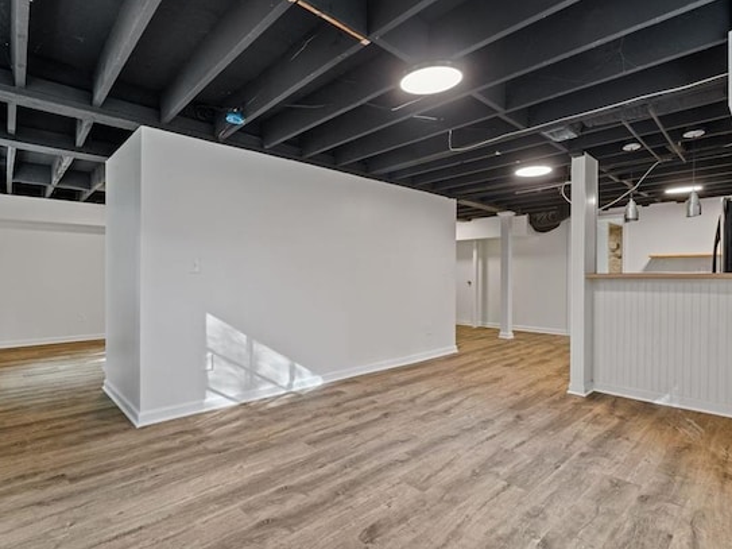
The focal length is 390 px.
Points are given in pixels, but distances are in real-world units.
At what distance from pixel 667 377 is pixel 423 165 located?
334 cm

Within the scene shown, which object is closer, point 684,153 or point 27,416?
point 27,416

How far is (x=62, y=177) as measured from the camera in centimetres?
514

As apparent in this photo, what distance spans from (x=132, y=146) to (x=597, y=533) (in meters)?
4.13

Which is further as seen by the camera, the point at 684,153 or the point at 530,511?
the point at 684,153

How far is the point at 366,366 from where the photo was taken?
191 inches

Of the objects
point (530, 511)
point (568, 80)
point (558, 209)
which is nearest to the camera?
point (530, 511)

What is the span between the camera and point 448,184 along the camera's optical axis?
5.67 metres

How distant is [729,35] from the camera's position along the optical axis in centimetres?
207

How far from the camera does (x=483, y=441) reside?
2.89 m

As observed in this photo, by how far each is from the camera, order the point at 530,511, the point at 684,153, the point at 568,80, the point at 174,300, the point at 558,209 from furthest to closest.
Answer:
1. the point at 558,209
2. the point at 684,153
3. the point at 174,300
4. the point at 568,80
5. the point at 530,511

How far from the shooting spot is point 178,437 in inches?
114

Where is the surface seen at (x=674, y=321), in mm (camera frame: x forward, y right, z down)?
(3804, 2941, 450)

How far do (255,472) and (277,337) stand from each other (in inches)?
65.8

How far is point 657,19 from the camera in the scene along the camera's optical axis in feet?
6.49

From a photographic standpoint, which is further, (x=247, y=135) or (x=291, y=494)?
(x=247, y=135)

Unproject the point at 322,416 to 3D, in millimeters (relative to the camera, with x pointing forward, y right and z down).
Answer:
(3372, -380, 1229)

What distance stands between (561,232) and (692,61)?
19.7ft

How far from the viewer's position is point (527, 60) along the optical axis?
2.39 meters

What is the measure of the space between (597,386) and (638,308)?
92cm

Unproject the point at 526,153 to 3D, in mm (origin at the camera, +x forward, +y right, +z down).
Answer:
(4344, 1757, -1336)

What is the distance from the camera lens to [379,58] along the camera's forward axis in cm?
264

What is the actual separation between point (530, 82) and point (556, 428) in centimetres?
267
